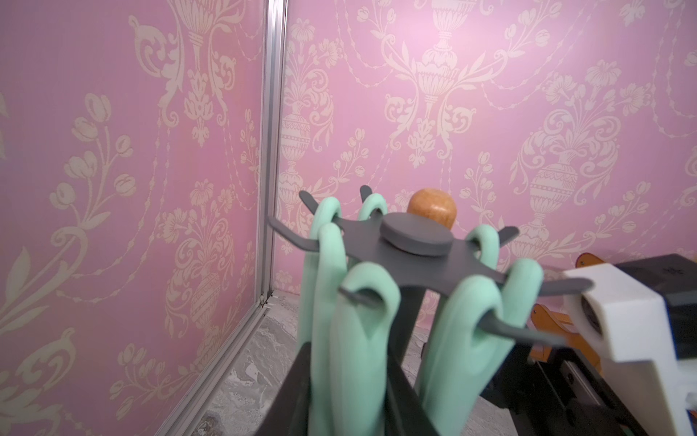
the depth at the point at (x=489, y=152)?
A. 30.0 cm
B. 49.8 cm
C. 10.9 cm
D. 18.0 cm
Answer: B
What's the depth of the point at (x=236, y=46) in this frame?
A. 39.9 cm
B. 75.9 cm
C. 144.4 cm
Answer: A
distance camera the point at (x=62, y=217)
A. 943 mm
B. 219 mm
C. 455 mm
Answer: B
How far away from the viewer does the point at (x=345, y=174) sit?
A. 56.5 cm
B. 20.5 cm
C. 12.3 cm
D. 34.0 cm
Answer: A
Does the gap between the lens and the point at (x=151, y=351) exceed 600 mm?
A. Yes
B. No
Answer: B
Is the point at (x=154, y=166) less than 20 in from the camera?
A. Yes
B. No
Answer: A
